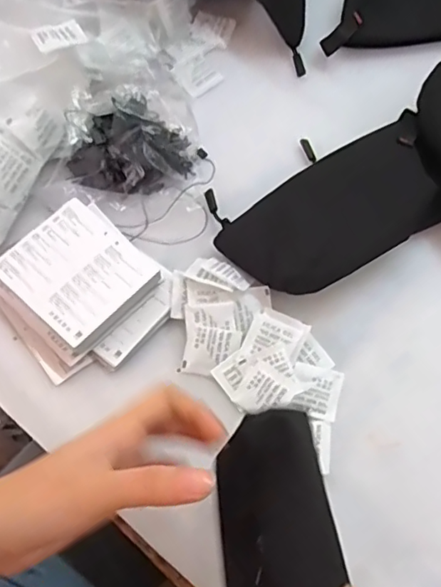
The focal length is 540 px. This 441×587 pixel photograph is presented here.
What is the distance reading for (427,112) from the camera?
49.1cm

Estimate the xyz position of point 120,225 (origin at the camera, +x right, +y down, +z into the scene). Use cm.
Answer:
(-8.7, -5.8, 48.9)

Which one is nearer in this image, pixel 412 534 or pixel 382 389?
pixel 412 534

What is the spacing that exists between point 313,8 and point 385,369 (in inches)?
15.94

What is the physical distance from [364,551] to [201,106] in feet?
1.390

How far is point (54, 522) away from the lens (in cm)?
24.3

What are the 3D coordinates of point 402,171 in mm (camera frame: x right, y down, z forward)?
(155, -103, 464)

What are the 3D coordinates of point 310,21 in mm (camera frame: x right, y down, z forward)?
(95, -282, 594)

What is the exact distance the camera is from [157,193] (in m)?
0.506

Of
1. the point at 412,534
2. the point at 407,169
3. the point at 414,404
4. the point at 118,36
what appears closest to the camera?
the point at 412,534

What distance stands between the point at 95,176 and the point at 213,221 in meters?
0.108

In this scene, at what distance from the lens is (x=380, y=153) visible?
0.478m

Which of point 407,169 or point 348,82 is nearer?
point 407,169

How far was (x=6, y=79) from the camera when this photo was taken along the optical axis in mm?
470

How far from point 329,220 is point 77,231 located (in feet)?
0.679

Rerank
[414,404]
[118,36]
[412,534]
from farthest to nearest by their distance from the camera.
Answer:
[118,36] > [414,404] > [412,534]

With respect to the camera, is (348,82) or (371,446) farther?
(348,82)

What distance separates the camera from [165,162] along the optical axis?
0.495 meters

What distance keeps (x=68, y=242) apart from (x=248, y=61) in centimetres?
27.5

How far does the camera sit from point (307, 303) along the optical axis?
445mm

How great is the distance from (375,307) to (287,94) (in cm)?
24.2

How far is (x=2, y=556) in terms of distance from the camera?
9.93 inches

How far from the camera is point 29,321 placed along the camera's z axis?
17.72 inches
